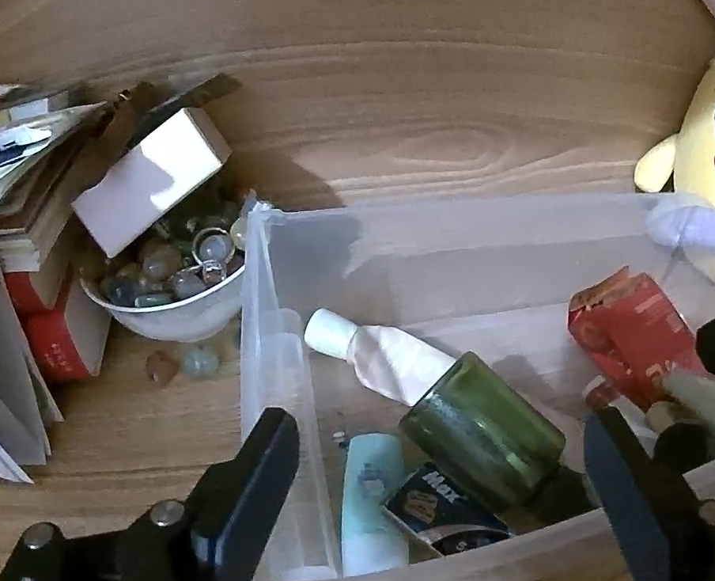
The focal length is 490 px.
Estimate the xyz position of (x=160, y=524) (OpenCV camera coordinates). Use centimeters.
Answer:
(-3.6, 4.1, 7.4)

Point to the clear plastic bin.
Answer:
(444, 222)

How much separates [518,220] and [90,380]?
9.73 inches

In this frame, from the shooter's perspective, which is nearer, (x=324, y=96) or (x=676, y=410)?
(x=676, y=410)

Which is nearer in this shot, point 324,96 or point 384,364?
point 384,364

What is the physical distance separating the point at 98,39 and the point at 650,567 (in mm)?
312

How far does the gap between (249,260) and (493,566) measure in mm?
138

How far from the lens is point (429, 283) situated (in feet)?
0.821

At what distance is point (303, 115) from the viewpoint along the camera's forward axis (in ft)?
0.900

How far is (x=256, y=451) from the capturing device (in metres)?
0.096

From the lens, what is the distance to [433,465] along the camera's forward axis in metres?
0.173

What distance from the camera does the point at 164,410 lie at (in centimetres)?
22.8

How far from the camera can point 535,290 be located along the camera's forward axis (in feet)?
0.871

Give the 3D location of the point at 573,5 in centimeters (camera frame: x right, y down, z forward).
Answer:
(12.9, -18.3, 24.7)

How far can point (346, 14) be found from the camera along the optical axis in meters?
0.239

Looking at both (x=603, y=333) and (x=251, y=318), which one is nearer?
(x=251, y=318)

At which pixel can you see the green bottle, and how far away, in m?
[482,433], 0.160 m

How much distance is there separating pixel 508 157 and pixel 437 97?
0.071m

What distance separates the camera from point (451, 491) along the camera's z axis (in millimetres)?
166
